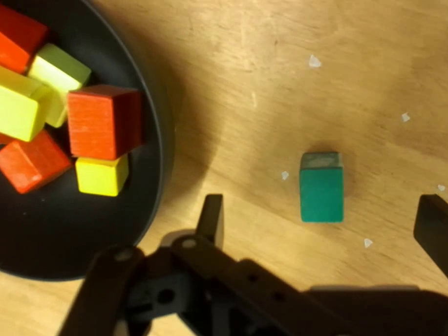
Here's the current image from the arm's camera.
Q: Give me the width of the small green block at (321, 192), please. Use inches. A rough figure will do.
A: The small green block at (321, 192): about 1 inch.
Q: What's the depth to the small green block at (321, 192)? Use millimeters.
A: Somewhere near 200 millimeters.
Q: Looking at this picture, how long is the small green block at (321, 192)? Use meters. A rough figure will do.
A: Around 0.04 meters long.
